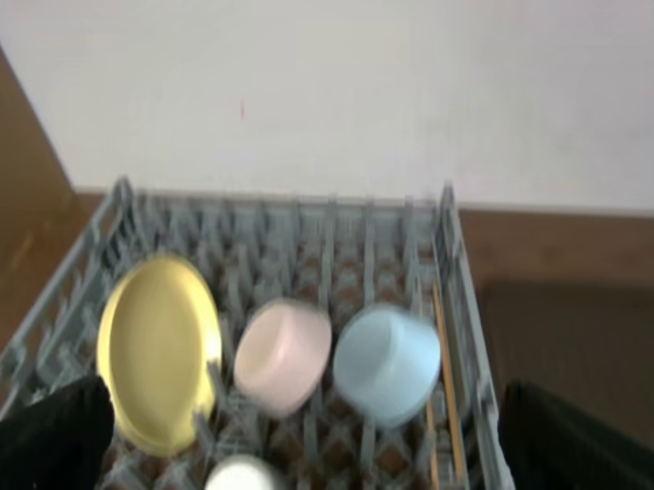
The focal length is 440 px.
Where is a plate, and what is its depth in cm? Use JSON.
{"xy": [157, 347], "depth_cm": 44.6}
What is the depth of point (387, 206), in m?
0.707
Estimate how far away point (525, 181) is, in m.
0.680
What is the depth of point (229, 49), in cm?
60.6
